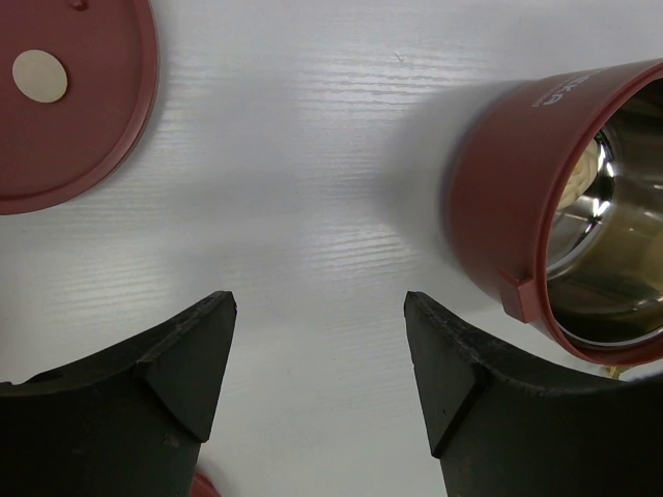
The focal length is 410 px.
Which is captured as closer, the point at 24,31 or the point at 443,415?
the point at 443,415

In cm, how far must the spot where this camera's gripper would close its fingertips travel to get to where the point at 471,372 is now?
7.8

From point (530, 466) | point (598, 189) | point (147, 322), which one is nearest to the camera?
point (530, 466)

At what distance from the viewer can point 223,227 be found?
0.729 ft

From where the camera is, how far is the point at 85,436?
0.201 feet

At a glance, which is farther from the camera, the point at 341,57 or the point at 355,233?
the point at 355,233

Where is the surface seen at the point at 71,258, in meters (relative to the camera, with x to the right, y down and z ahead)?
(-0.135, 0.002, 0.207)

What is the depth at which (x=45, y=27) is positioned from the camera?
16.9 cm

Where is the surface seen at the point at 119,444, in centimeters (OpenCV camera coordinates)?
(-3.8, 3.3, 7.1)

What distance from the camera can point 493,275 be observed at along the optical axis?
0.201 m

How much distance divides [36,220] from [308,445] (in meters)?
0.217

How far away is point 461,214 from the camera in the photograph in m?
0.226

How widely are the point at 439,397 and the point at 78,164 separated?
0.185 meters

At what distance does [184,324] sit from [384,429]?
0.233 metres

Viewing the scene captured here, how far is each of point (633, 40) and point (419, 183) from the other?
0.539 feet

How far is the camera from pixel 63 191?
0.610ft

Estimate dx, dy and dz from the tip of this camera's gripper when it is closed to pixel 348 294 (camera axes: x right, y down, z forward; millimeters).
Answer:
(15, 9, 106)

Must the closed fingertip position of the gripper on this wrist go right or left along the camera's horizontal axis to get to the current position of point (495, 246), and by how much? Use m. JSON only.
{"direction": "right", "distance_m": 0.083}

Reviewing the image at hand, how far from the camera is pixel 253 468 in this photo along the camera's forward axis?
0.278 meters

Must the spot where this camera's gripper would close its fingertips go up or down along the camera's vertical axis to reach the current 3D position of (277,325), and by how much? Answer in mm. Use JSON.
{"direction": "down", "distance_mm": 28}

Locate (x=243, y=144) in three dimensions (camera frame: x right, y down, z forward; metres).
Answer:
(-0.047, -0.057, 0.212)

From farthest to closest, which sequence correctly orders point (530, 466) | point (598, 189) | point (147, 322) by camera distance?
point (598, 189) → point (147, 322) → point (530, 466)

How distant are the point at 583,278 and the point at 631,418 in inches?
10.05

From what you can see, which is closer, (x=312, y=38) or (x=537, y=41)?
(x=312, y=38)

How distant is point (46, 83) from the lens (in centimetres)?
17.4

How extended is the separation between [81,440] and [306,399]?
0.223m

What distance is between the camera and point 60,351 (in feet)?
0.723
